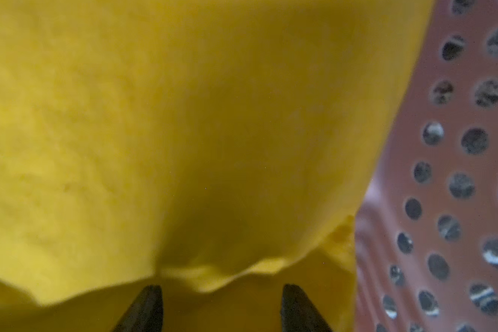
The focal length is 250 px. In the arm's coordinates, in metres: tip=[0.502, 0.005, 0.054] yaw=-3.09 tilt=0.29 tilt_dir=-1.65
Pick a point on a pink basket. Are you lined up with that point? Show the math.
Pink basket: at (468, 232)
Spot straight below the gripper: (219, 285)
Error right in the image ≈ 0.081 m
Error up in the image ≈ 0.027 m
Image right, in the arm's axes = (cos(yaw), sin(yaw)) = (cos(-3.09), sin(-3.09)) = (-0.999, -0.052)
Image up, in the arm's axes = (-sin(yaw), cos(yaw)) = (0.052, -0.999)
Move = error right × image right + error up × image up = 0.081 × (-0.999, -0.052) + 0.027 × (0.052, -0.999) = (-0.080, -0.031) m
Goal = tip + move = (0.502, 0.005) + (-0.080, -0.031) = (0.422, -0.026) m
Distance to move = √((-0.080)² + (-0.031)²) = 0.086 m
Lined up (within 0.02 m)? 0.086 ≥ 0.02, so no
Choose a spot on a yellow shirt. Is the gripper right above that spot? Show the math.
Yellow shirt: at (70, 101)
Spot straight below the gripper: (219, 285)
Error right in the image ≈ -0.040 m
Error up in the image ≈ 0.066 m
Image right, in the arm's axes = (cos(yaw), sin(yaw)) = (cos(-3.09), sin(-3.09)) = (-0.999, -0.052)
Image up, in the arm's axes = (-sin(yaw), cos(yaw)) = (0.052, -0.999)
Move = error right × image right + error up × image up = -0.040 × (-0.999, -0.052) + 0.066 × (0.052, -0.999) = (0.043, -0.064) m
Goal = tip + move = (0.502, 0.005) + (0.043, -0.064) = (0.545, -0.059) m
Distance to move = √(0.043² + (-0.064)²) = 0.077 m
Lined up (within 0.02 m)? 0.077 ≥ 0.02, so no
